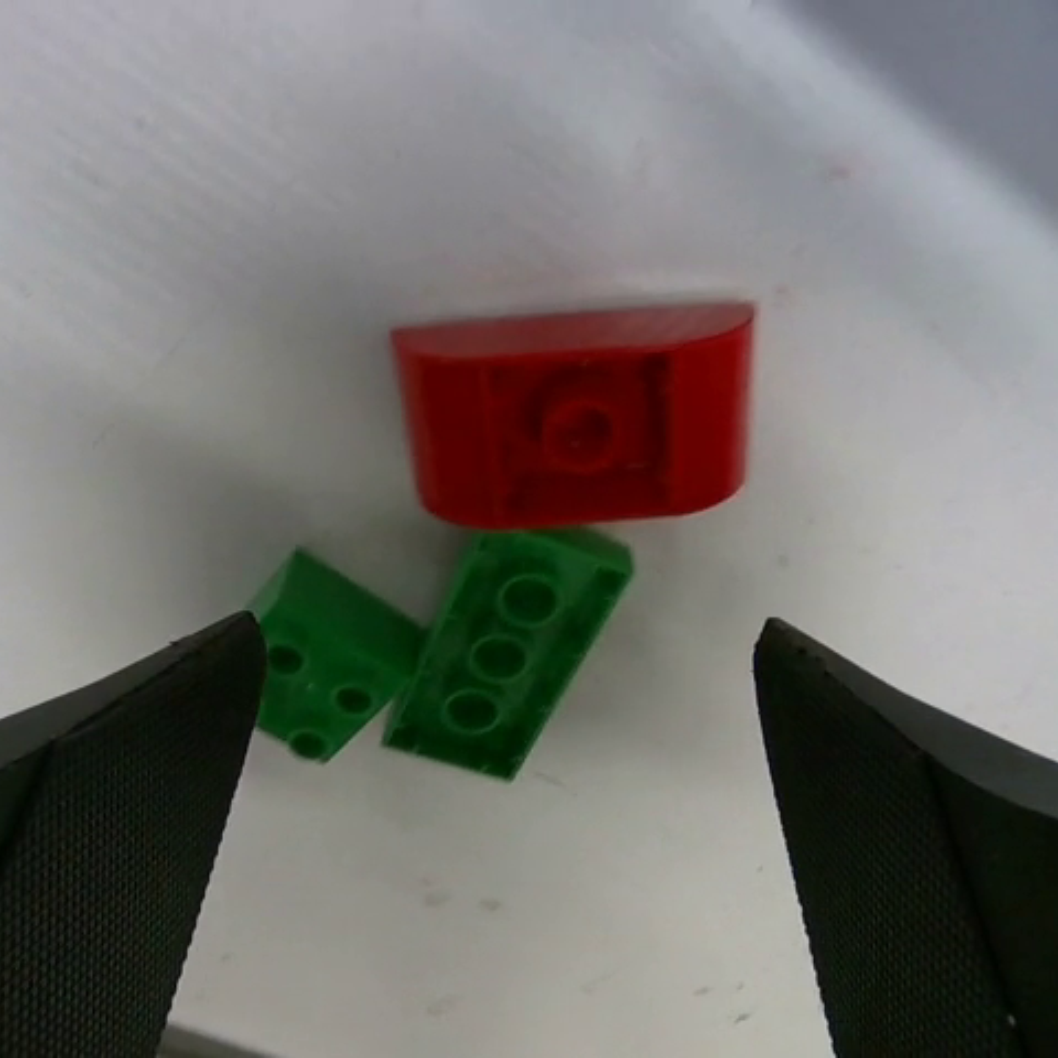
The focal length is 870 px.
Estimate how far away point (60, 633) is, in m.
0.188
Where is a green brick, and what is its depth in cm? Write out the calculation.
Position in the image: (530, 605)
Edges: (443, 610), (568, 680)
Size in the image = √((568 − 443)² + (680 − 610)²) = 143 px
True size ≈ 3.1 cm
Distance = focal length × true size / size in the image = 870 × 3.1 / 143 = 18.9 cm
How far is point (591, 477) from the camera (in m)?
0.151
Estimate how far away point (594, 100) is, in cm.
13.6
